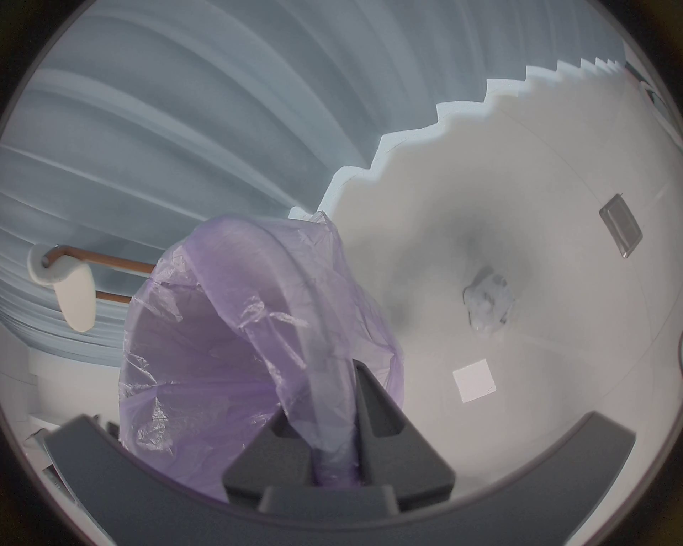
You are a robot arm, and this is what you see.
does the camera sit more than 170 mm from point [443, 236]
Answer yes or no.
yes
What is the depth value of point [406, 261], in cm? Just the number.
39
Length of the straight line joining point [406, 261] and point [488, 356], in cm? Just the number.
25
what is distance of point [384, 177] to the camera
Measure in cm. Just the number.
47
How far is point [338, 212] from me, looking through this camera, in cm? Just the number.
53
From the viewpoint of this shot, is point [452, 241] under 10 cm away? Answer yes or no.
no
